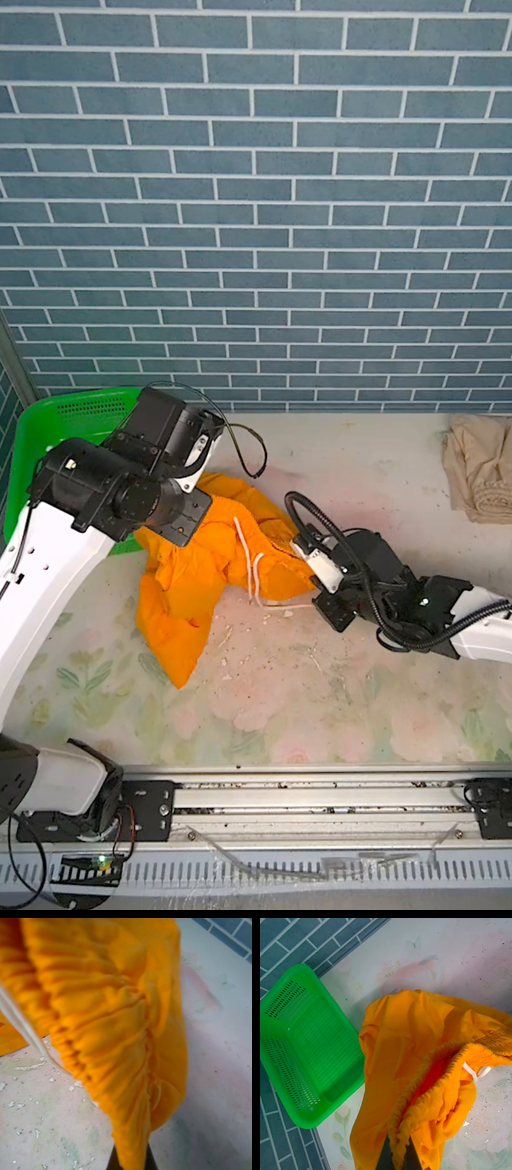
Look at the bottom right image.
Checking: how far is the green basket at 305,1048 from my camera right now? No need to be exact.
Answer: 48 centimeters.
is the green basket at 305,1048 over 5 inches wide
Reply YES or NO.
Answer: YES
